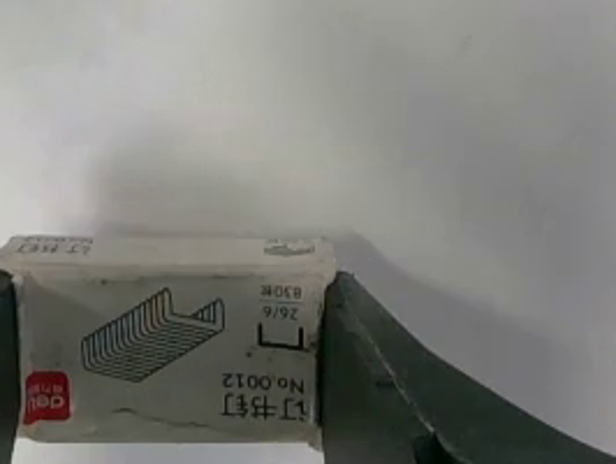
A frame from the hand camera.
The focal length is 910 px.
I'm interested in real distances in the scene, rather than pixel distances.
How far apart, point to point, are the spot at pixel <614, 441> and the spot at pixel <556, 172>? My estimate is 5.3 cm.
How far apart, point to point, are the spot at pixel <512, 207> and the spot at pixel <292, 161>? My estimate is 3.9 cm.
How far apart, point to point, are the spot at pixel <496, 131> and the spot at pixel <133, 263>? My estimate is 6.8 cm.
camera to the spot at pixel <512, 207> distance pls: 16.4 cm from the camera.
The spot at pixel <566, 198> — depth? Roughly 16.3 cm.
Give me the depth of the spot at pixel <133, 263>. 13.4 cm.
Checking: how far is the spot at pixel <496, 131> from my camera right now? Roughly 16.0 cm from the viewpoint.
